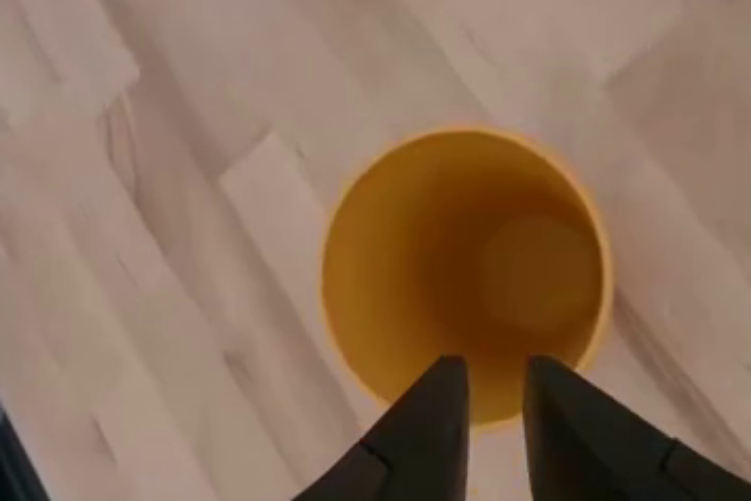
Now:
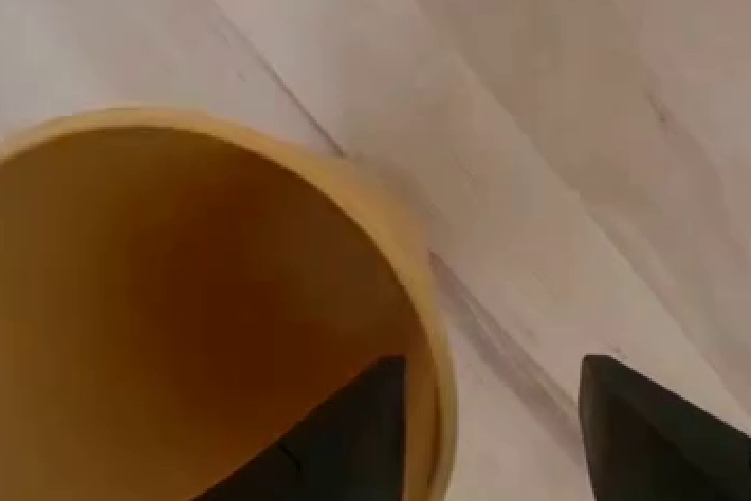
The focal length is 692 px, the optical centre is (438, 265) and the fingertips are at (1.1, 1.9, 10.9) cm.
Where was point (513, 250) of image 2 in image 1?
[670, 282]
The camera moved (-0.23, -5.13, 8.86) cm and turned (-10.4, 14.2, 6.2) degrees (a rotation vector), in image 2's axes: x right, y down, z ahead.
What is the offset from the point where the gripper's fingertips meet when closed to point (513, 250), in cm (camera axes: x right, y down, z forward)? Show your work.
Same point in image 1: (670, 282)
Lens distortion: small
Corrected for the turn = (670, 282) rotated by (10.4, -14.2, -6.2) degrees = (486, 142)
Parallax in y = 142 - 250 = -108 px
Pixels from centre = 142 - 265 = -123 px
Depth = (focal length × move down - pixels from centre × move ahead) / parallax = (692 × (-5.13) - (-123) × 8.86) / (-108) = (-3549.96 - (-1089.78)) / (-108) = -2460.18 / (-108) = 22.8 cm
Right of the camera = (x - centre x) × depth / focal length = (513 - 438) × 22.8 / 692 = 2.5 cm
Down from the camera = (y - centre y) × depth / focal length = (250 - 265) × 22.8 / 692 = -0.5 cm
Offset = (right, down, depth) - fingertips = (2.5, -0.5, 22.8) - (1.1, 1.9, 10.9) = (1.4, -2.4, 11.9) cm
If I closed now, would that point be between the fingertips? no
